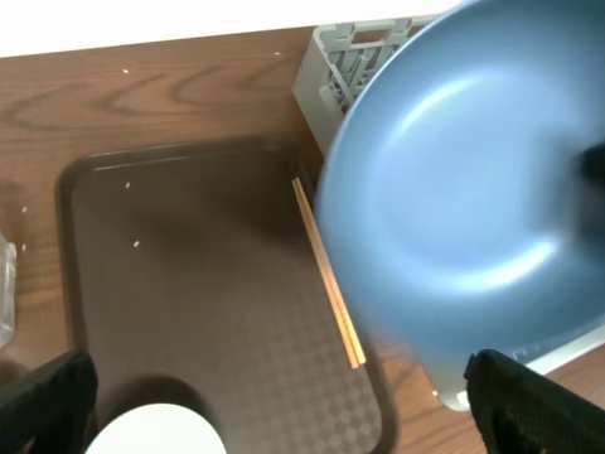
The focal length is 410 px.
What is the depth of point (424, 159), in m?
0.227
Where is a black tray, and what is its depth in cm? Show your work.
Position in the image: (201, 309)
Endpoints: (71, 320), (327, 294)
Size in the image = √((327 − 71)² + (320 − 294)²) = 257 px
Real size ≈ 27.4 cm
Distance from the camera = focal length × real size ÷ size in the image = 410 × 27.4 ÷ 257 = 43.7 cm
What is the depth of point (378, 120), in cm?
21.3
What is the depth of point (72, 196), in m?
0.467
